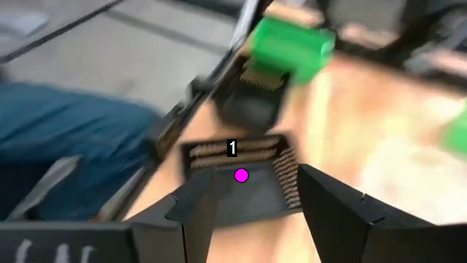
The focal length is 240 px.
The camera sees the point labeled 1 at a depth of 33 centimetres.
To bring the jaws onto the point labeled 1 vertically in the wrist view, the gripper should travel 12 centimetres down.
